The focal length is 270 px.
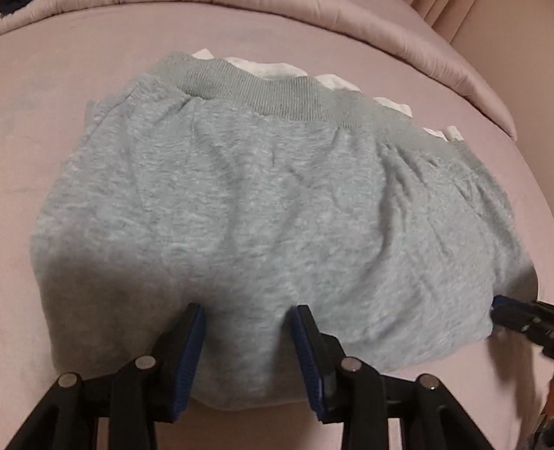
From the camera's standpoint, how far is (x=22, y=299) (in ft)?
0.277

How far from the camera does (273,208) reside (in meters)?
0.129

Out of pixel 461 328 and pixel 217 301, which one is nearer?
pixel 217 301

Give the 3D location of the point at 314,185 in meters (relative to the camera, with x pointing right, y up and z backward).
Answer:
(0.020, 0.021, -0.142)

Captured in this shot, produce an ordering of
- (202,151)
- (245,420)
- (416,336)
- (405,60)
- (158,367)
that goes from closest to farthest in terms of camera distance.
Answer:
(158,367) < (245,420) < (416,336) < (202,151) < (405,60)

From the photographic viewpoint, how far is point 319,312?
0.113 m

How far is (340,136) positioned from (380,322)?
0.382 ft

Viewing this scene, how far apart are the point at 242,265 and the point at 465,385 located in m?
0.191

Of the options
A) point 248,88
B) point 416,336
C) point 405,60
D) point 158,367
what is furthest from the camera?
point 405,60

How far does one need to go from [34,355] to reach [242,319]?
0.103 metres

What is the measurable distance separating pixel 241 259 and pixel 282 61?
25.6 centimetres

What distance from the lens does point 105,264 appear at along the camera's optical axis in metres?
0.096

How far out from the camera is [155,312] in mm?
97

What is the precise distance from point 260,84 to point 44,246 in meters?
0.167

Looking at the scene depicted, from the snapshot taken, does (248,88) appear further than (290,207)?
Yes

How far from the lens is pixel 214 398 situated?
9.1 centimetres

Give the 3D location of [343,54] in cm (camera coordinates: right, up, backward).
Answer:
(10.9, 26.7, -35.1)

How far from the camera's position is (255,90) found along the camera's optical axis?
0.562ft

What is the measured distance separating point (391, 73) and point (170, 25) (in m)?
0.348

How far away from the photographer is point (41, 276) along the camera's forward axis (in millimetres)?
85

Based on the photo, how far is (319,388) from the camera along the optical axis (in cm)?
6.6

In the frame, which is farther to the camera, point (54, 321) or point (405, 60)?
point (405, 60)

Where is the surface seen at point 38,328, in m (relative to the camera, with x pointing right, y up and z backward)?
(-0.111, -0.046, -0.082)
